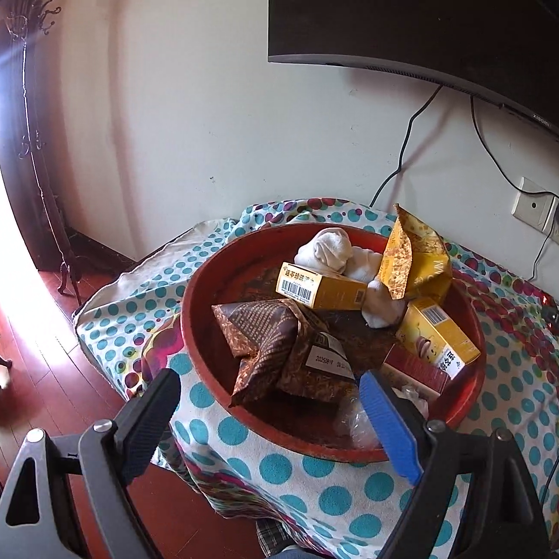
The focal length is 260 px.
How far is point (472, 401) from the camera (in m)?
0.160
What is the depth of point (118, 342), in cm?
42.7
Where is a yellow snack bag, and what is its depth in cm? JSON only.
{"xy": [416, 262], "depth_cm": 24.4}
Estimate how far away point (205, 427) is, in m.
0.193
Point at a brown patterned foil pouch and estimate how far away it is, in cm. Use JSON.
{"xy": [287, 350], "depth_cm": 17.3}
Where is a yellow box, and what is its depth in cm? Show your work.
Position in the image: (317, 290)
Edge pixels: (316, 309), (324, 273)
Size in pixels = √((324 - 316)² + (309 - 273)²) = 37 px
Real size ≈ 3.2 cm
Distance from the camera = focal length · real size / size in pixels = 260 · 3.2 / 37 = 22.5 cm
